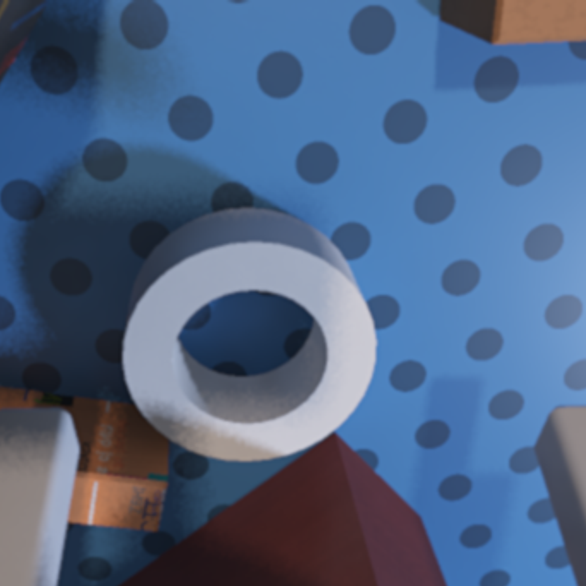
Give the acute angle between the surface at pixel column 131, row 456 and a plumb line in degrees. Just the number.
0
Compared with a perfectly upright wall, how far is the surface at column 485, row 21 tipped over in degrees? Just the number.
0
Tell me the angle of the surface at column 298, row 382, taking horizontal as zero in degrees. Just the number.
90
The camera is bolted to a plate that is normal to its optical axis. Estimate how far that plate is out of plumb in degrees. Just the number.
63
